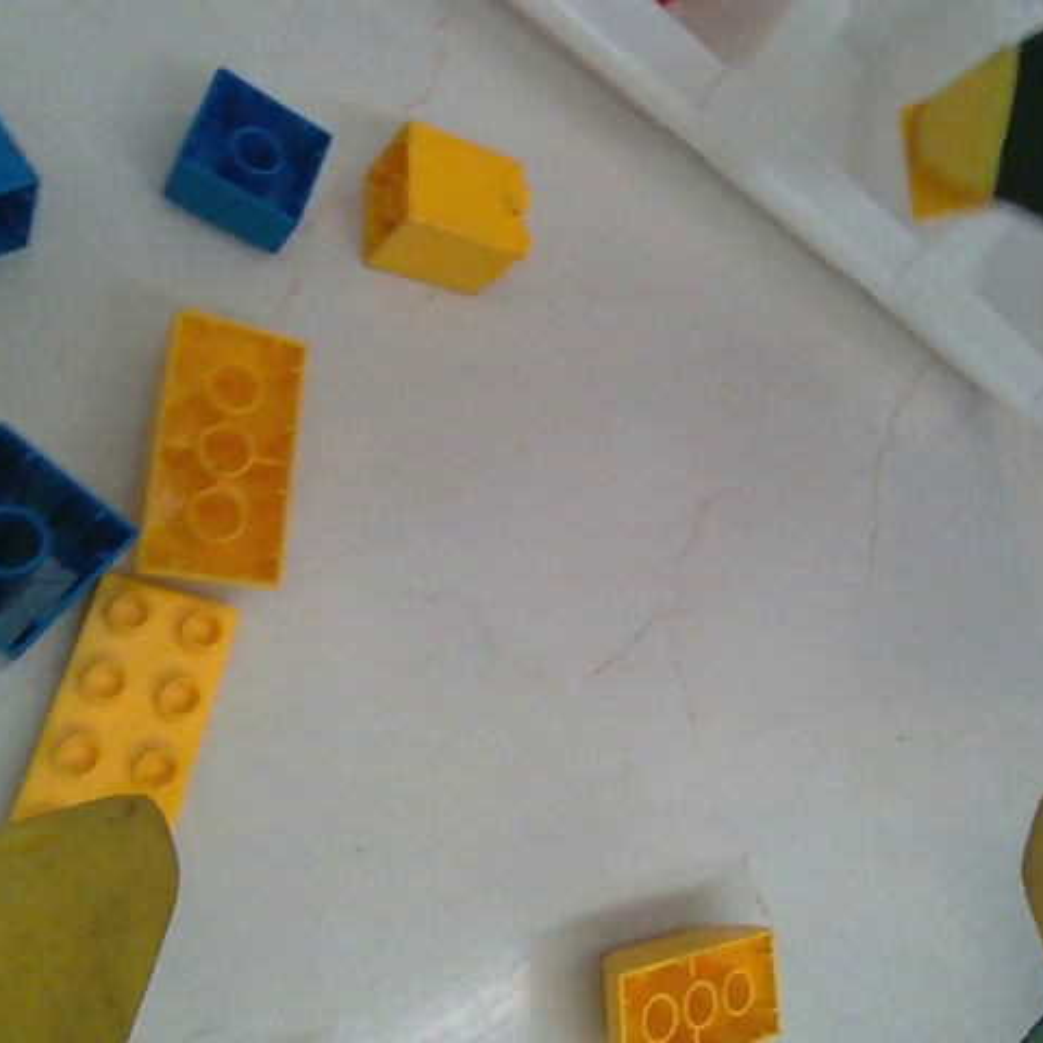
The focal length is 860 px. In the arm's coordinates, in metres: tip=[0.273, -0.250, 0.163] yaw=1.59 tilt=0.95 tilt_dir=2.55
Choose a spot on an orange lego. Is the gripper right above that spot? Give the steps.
Orange lego: pixel (689, 989)
Going straight down, the gripper lands at: (223, 802)
Gap right in the picture ≈ 0.133 m
Gap up in the picture ≈ -0.057 m
Picture right, in the arm's axes = (cos(yaw), sin(yaw)) = (cos(1.59), sin(1.59)) = (-0.019, 1.000)
Picture up, in the arm's axes = (-sin(yaw), cos(yaw)) = (-1.000, -0.019)
Move = gap right * picture right + gap up * picture up = 0.133 * (-0.019, 1.000) + (-0.057) * (-1.000, -0.019) = (0.054, 0.134) m
Target = tip + move = (0.273, -0.250) + (0.054, 0.134) = (0.327, -0.116) m
Length of the move = sqrt(0.054^2 + 0.134^2) = 0.144 m
Lined up (within 0.02 m)? 0.144 >= 0.02, so no
